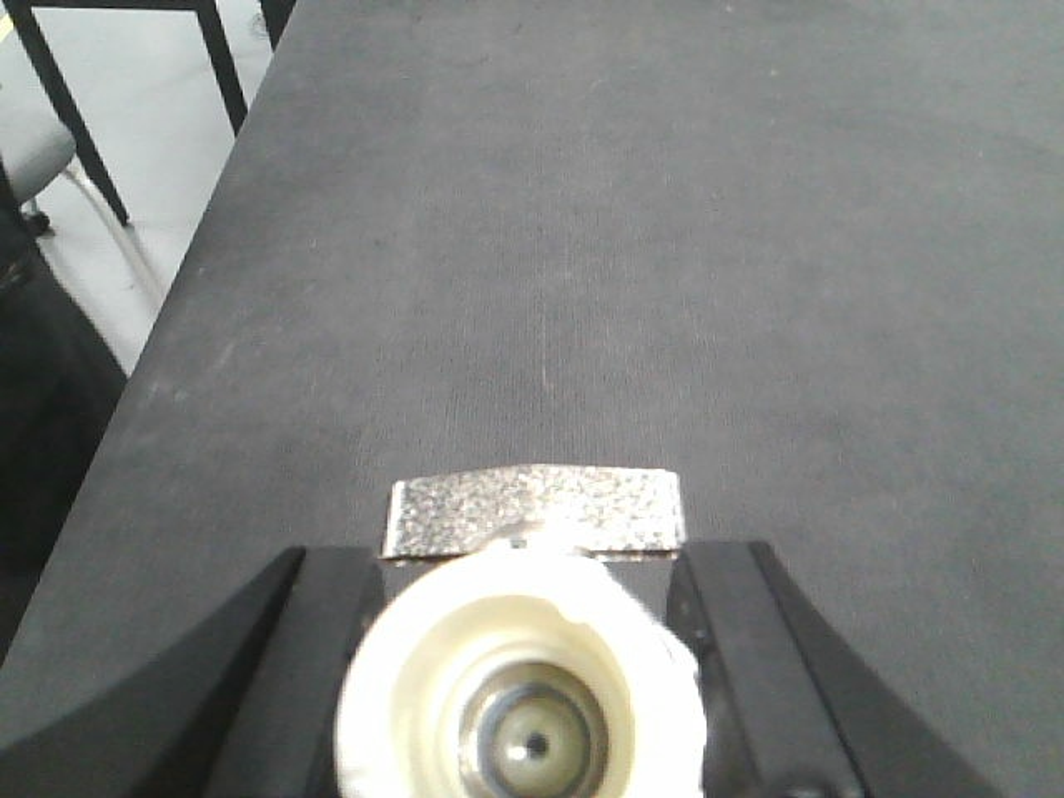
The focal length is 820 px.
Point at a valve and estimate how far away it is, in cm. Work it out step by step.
Position in the image: (527, 659)
Edges: (348, 668), (697, 668)
Span in pixels = 697 - 348 = 349 px
Physical span: about 3.9 cm
Distance = focal length * physical span / span in pixels = 820 * 3.9 / 349 = 9.2 cm
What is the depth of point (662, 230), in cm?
52.3
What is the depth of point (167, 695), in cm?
7.8
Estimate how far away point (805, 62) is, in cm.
66.0
